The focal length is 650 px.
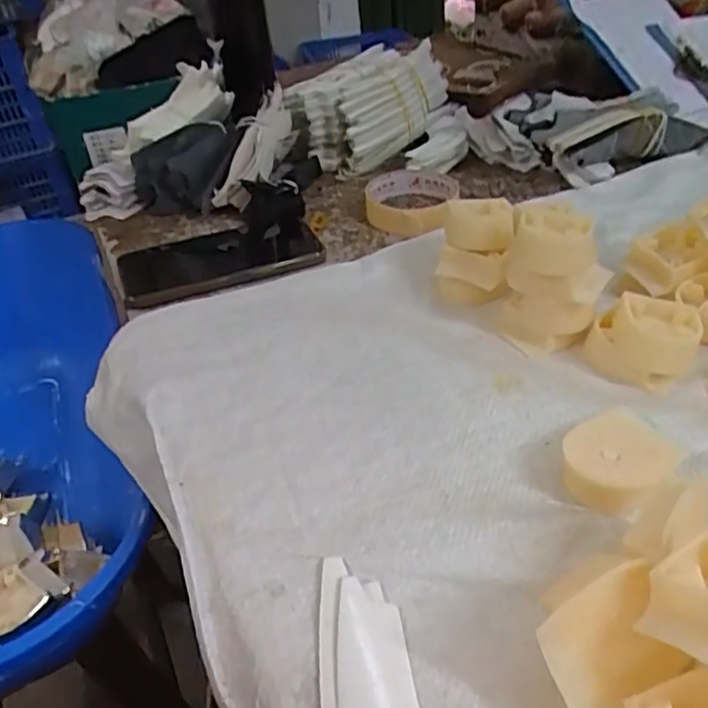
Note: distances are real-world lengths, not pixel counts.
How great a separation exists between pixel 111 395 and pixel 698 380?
383 millimetres

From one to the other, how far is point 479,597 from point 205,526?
0.146m

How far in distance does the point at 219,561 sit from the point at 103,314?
51.9 centimetres

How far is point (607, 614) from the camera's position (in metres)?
0.246

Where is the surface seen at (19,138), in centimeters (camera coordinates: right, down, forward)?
(-83.1, -53.5, 161.4)

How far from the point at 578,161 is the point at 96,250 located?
516mm

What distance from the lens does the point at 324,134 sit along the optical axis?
0.706 meters

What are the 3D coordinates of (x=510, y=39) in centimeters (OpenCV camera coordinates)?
(23.6, -47.5, 97.9)

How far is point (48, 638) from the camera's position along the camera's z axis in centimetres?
40.4

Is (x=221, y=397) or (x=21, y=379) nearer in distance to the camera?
(x=221, y=397)

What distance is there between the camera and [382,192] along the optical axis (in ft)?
2.110

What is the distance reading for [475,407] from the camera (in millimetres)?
396

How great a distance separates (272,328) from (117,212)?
0.866 ft

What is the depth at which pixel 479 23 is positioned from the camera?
3.325ft

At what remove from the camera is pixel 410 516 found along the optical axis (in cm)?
33.5

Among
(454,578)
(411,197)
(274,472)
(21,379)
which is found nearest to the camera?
(454,578)

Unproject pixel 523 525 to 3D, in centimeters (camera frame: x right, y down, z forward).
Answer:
(8.5, 8.6, 32.6)

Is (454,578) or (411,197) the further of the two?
(411,197)

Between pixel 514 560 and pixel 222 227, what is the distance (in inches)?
16.56

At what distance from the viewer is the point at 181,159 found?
610 millimetres

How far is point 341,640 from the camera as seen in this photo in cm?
28.5

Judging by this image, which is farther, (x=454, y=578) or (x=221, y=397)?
(x=221, y=397)

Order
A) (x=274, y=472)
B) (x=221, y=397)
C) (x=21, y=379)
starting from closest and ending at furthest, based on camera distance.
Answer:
1. (x=274, y=472)
2. (x=221, y=397)
3. (x=21, y=379)
